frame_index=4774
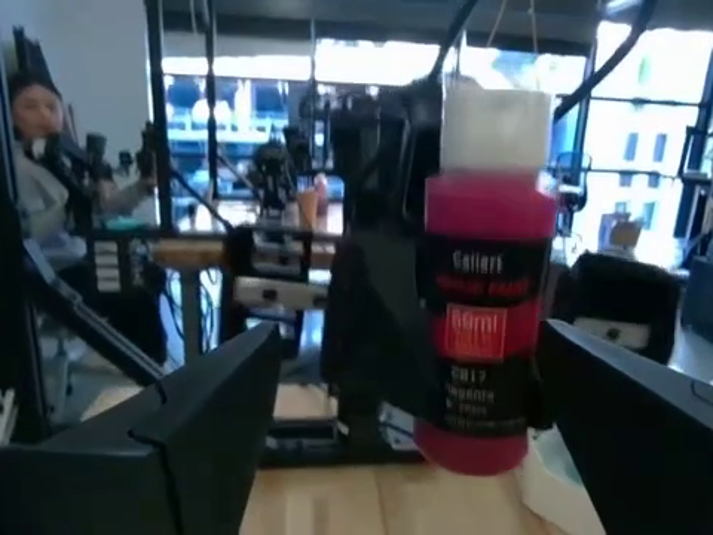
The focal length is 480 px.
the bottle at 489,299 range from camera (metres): 0.12
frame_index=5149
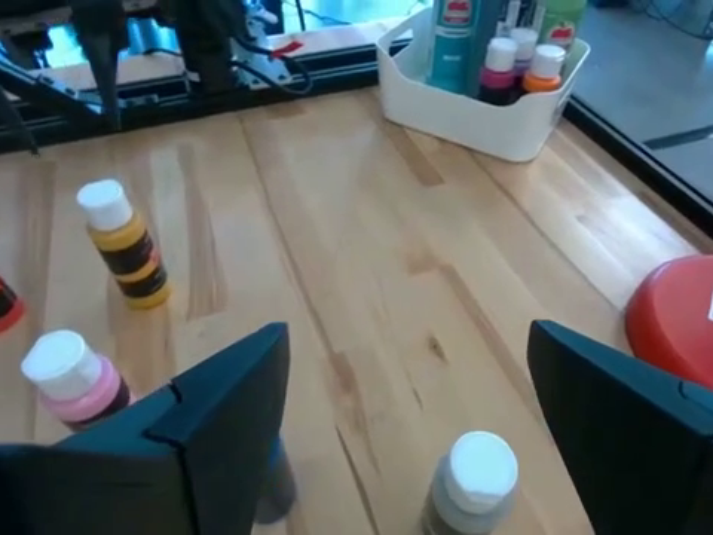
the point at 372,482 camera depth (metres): 0.28
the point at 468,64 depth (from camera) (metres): 0.52
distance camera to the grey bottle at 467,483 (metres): 0.18
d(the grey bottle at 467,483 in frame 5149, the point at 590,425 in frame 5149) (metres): 0.12
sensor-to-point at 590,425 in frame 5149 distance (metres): 0.08
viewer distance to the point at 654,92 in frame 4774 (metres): 4.37
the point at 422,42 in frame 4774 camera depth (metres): 4.30
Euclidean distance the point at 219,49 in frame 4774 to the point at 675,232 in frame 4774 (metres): 4.57
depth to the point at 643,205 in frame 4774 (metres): 4.60
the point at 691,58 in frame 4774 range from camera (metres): 4.20
